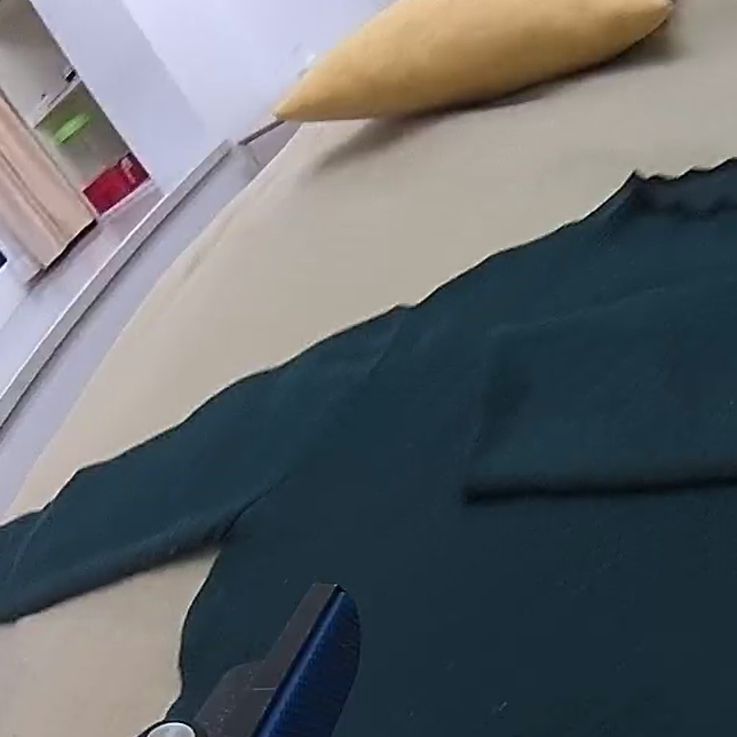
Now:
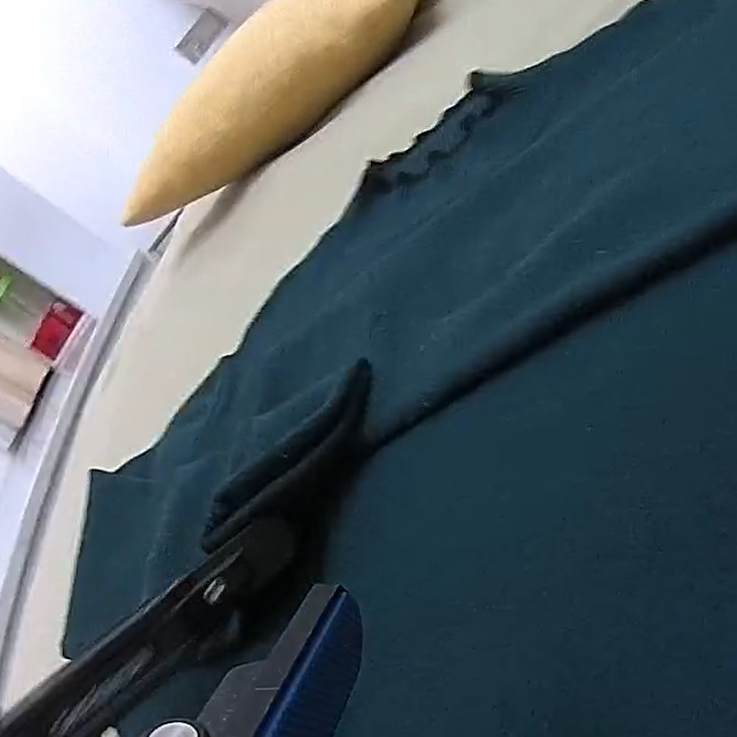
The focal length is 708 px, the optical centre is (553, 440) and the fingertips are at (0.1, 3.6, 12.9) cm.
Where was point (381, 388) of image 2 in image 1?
[663, 430]
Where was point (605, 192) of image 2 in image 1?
out of view
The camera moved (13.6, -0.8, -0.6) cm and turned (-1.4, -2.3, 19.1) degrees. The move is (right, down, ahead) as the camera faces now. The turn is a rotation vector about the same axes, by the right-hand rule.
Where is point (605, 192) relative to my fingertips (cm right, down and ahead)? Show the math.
Match in image 1: out of view, so can't triangulate
Estimated depth ≈ 26.3 cm
Right of the camera ≈ 2.0 cm
Down from the camera ≈ -9.6 cm
Offset = (right, down, depth) − fingertips = (2.0, -9.6, 26.3) − (0.1, 3.6, 12.9) = (1.9, -13.2, 13.4) cm
If I closed now, would that point be between the fingertips? no
